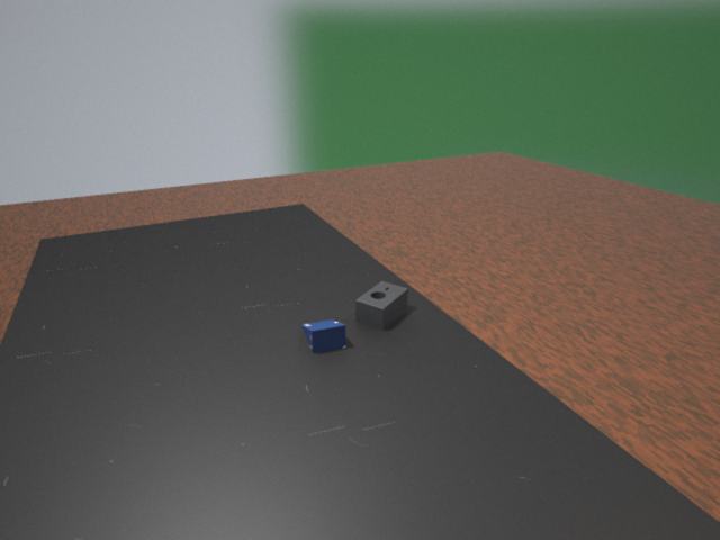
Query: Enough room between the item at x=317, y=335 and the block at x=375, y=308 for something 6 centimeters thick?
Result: No.
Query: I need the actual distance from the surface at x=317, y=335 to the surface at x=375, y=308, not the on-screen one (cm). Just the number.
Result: 9
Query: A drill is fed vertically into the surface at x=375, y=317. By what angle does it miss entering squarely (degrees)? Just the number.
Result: 90
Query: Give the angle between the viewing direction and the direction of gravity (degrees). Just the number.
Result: 65
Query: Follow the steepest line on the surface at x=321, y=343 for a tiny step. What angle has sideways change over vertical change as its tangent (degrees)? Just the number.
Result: 0
